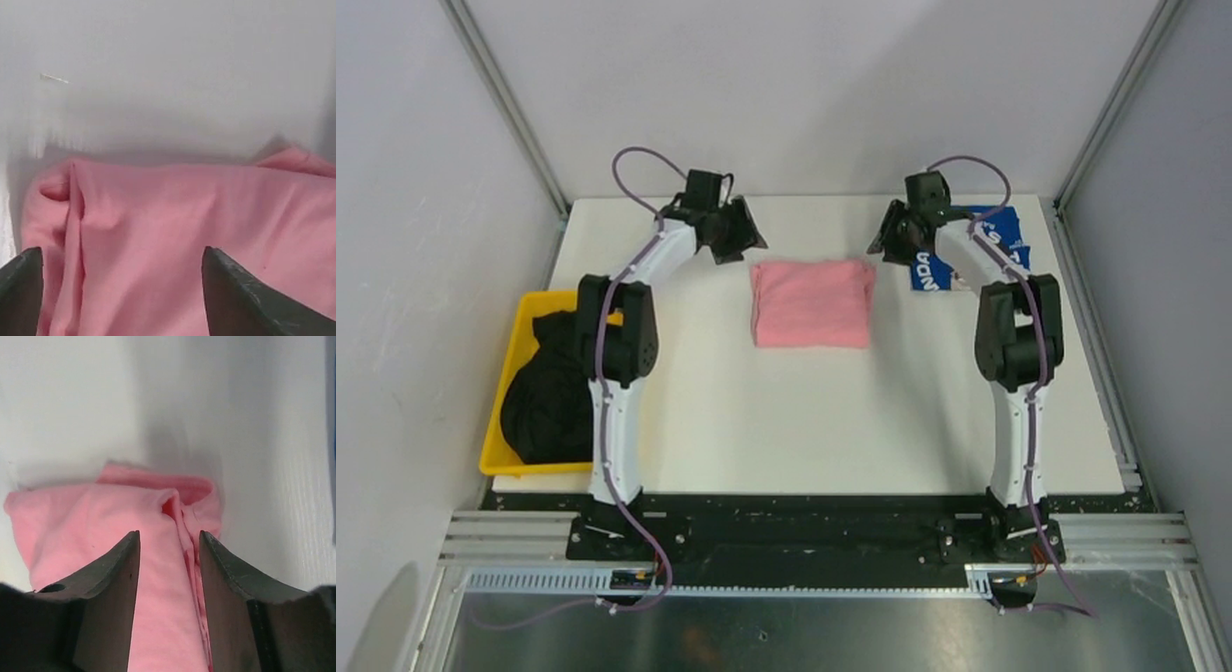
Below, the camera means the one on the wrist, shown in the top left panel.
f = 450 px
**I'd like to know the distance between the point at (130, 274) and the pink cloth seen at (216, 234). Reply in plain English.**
Roughly 5.3 cm in a straight line.

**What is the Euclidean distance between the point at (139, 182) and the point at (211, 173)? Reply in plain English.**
It comes to 4.1 cm.

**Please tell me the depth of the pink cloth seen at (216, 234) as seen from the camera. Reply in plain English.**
That's 23.4 cm.

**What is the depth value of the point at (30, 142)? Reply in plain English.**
Maybe 18.4 cm.

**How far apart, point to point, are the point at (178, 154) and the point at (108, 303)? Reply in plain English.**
Estimated: 8.3 cm.

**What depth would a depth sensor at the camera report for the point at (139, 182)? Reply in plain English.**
I'd say 20.6 cm.

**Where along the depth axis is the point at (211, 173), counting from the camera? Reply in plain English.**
Somewhere near 22.7 cm.

